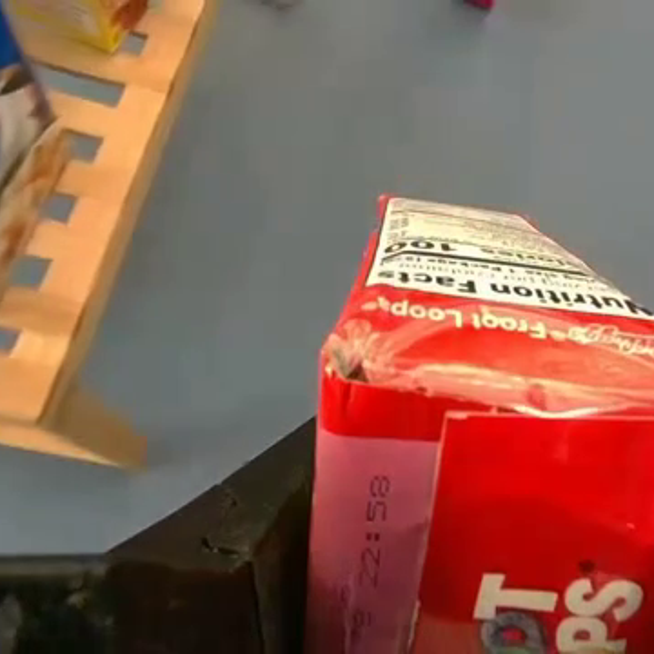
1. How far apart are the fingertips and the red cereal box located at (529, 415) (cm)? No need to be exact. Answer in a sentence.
Right now, the red cereal box located at (529, 415) is 5 cm from the gripper tips.
